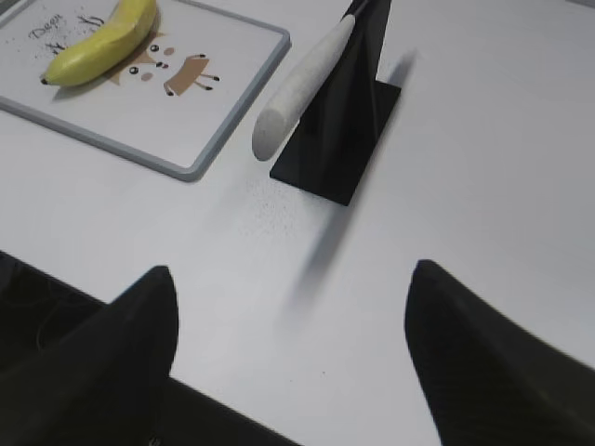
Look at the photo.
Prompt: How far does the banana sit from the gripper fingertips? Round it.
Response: 42 cm

